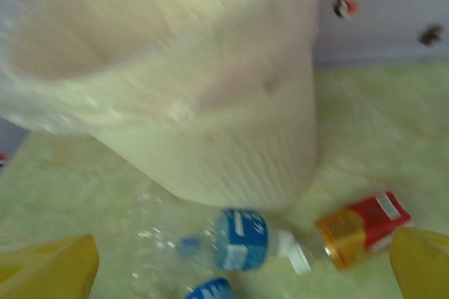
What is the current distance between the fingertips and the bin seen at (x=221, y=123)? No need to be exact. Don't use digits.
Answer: Twelve centimetres.
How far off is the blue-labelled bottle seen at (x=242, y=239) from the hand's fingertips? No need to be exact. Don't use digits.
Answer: Twenty-three centimetres.
